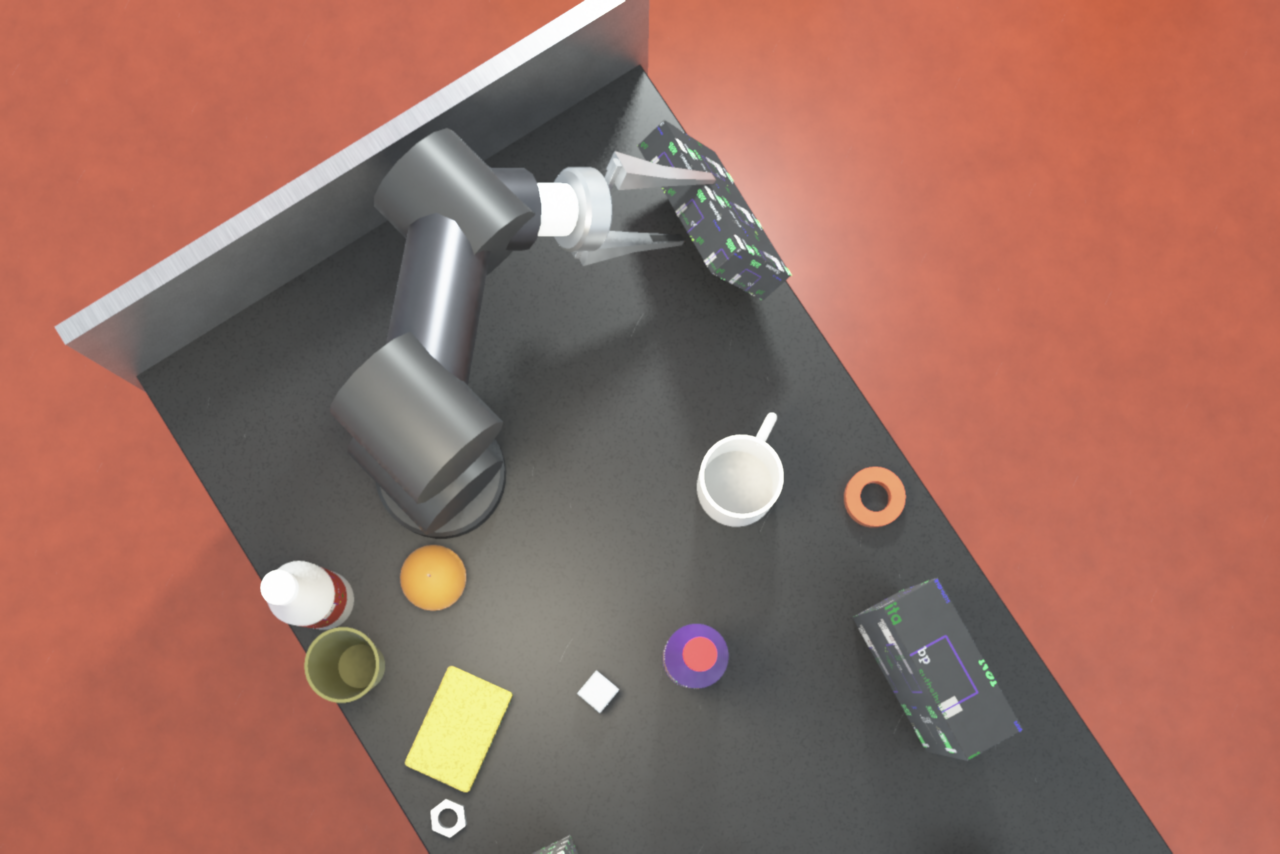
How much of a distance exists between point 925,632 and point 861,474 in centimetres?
26.3

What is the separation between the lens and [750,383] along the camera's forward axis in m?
1.798

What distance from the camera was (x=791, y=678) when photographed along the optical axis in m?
1.753

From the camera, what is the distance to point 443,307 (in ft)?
4.875

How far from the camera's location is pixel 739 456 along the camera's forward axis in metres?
1.782

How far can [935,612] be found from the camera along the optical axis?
5.063 feet

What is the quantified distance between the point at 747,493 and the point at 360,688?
0.440 metres

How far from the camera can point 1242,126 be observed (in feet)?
8.954

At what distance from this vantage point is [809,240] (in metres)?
2.701

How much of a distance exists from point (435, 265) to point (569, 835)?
60.4 cm

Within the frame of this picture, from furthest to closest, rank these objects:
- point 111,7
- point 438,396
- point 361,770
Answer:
point 111,7 > point 361,770 > point 438,396

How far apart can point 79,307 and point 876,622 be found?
156.7cm

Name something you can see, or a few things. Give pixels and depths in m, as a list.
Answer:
- bottle (308, 595): 1.591 m
- cup (343, 665): 1.750 m

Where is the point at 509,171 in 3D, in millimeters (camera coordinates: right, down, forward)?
(-120, -235, 1587)

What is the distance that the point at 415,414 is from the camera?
1.427 metres

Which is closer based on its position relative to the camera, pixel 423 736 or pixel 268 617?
pixel 423 736

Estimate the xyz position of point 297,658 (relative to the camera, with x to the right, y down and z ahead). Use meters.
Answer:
(-0.517, 0.349, 2.604)

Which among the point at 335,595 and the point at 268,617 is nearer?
the point at 335,595
